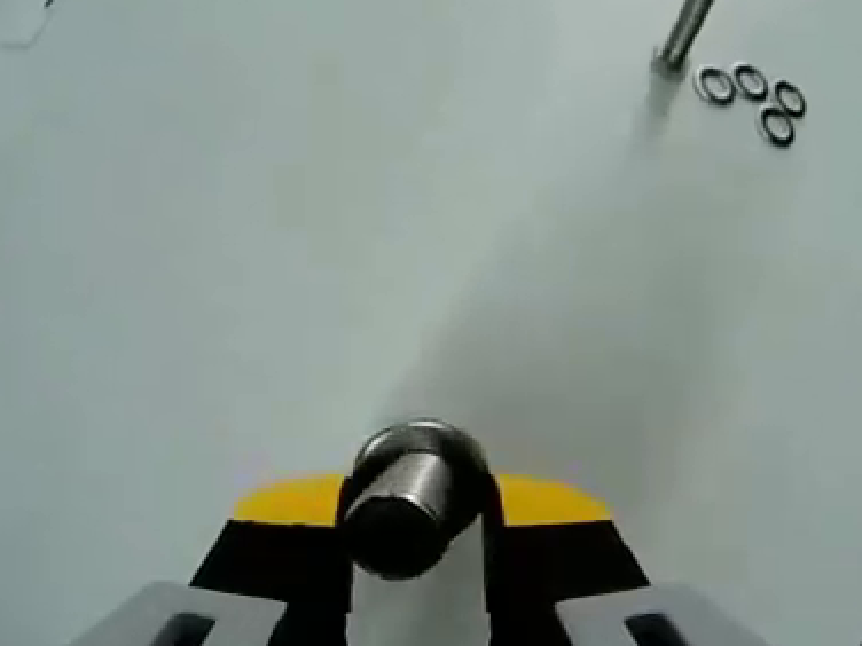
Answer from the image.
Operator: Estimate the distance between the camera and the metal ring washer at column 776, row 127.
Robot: 15 centimetres
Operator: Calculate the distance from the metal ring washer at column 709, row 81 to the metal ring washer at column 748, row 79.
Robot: 2 centimetres
